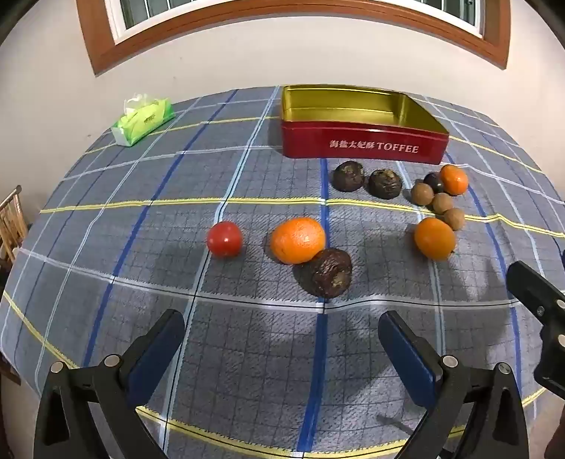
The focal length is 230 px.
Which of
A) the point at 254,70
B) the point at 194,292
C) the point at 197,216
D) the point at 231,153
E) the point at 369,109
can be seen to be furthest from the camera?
the point at 254,70

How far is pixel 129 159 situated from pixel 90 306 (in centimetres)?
29.0

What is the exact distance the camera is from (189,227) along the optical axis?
0.723ft

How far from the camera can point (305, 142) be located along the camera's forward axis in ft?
0.86

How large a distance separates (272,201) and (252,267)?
78 mm

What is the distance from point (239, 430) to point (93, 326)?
17.0cm

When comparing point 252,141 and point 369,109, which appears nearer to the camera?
point 252,141

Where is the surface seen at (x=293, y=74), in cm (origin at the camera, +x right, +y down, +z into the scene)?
(3.3, -48.0, 59.3)

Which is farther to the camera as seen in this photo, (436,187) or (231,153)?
(231,153)

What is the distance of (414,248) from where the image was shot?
18.4 centimetres

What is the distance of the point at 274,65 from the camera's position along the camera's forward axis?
1.867 ft

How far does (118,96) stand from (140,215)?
2.466ft

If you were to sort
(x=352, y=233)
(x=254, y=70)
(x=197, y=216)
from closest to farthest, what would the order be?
(x=352, y=233), (x=197, y=216), (x=254, y=70)

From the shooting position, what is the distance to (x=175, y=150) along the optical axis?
33.3 cm

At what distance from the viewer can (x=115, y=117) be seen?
656 mm

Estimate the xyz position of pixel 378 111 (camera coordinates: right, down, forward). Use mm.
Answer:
(184, -228, 371)

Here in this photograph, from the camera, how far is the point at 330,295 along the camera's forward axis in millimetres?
154

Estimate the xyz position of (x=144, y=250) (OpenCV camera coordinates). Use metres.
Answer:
(-0.143, 0.020, 0.207)

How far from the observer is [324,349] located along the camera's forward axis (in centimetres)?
13.9

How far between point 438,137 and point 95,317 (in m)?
0.45

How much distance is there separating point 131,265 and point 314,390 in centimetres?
20.2

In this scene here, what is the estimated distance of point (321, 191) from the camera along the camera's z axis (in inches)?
9.36

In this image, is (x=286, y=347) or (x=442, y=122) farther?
(x=442, y=122)
